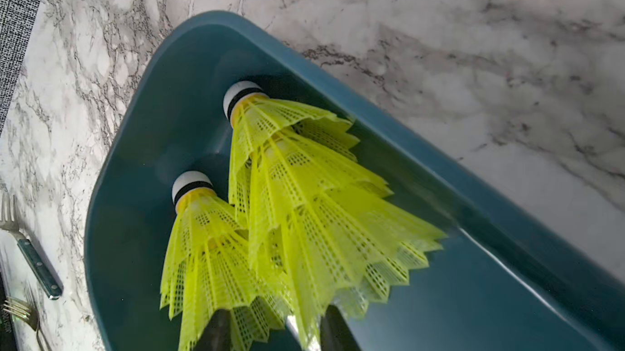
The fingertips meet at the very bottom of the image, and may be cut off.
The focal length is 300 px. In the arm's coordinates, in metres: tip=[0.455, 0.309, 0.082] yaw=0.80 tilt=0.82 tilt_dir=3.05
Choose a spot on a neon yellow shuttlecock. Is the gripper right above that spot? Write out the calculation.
Neon yellow shuttlecock: pixel (209, 277)
Spot straight below the gripper: (350, 282)
Error right in the picture ≈ -0.043 m
Error up in the picture ≈ 0.007 m
Picture right, in the arm's axes = (cos(yaw), sin(yaw)) = (cos(0.80), sin(0.80)) = (0.697, 0.717)
Picture up, in the arm's axes = (-sin(yaw), cos(yaw)) = (-0.717, 0.697)
Move = error right × picture right + error up × picture up = -0.043 × (0.697, 0.717) + 0.007 × (-0.717, 0.697) = (-0.035, -0.026) m
Goal = tip + move = (0.455, 0.309) + (-0.035, -0.026) = (0.420, 0.283) m
Length of the move = √((-0.035)² + (-0.026)²) = 0.044 m
Lined up (within 0.02 m)? 0.044 ≥ 0.02, so no
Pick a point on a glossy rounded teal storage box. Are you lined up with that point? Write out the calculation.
Glossy rounded teal storage box: pixel (514, 343)
Spot straight below the gripper: (350, 282)
Error right in the picture ≈ 0.063 m
Error up in the picture ≈ -0.010 m
Picture right, in the arm's axes = (cos(yaw), sin(yaw)) = (cos(0.80), sin(0.80)) = (0.697, 0.717)
Picture up, in the arm's axes = (-sin(yaw), cos(yaw)) = (-0.717, 0.697)
Move = error right × picture right + error up × picture up = 0.063 × (0.697, 0.717) + (-0.010) × (-0.717, 0.697) = (0.051, 0.038) m
Goal = tip + move = (0.455, 0.309) + (0.051, 0.038) = (0.506, 0.347) m
Length of the move = √(0.051² + 0.038²) = 0.064 m
Lined up (within 0.02 m)? 0.064 ≥ 0.02, so no
